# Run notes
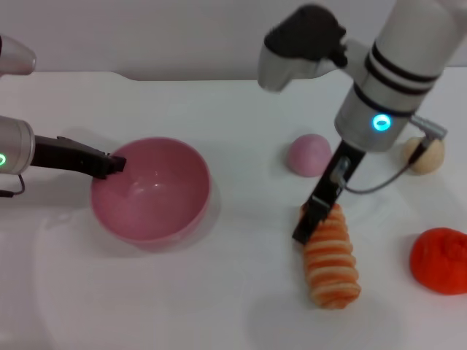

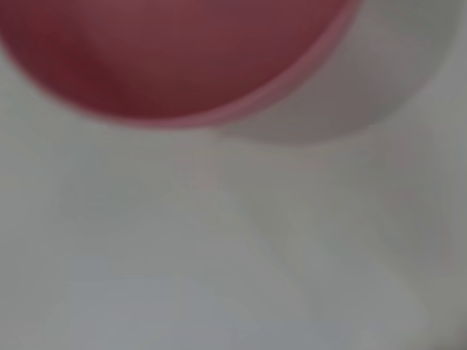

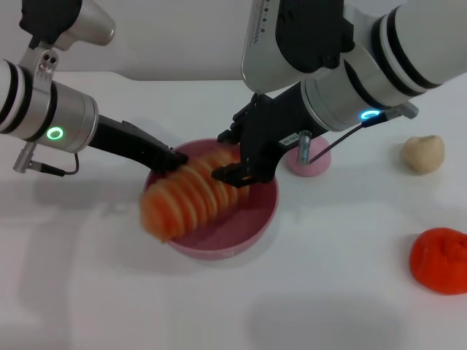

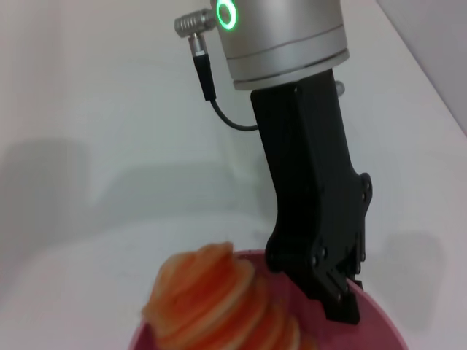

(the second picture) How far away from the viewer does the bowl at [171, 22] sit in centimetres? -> 29.1 centimeters from the camera.
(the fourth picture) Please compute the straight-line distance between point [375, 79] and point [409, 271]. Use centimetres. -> My estimate is 27.3 centimeters.
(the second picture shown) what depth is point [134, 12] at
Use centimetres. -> About 29.2 centimeters.
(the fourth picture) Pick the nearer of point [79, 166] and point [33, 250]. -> Point [33, 250] is in front.
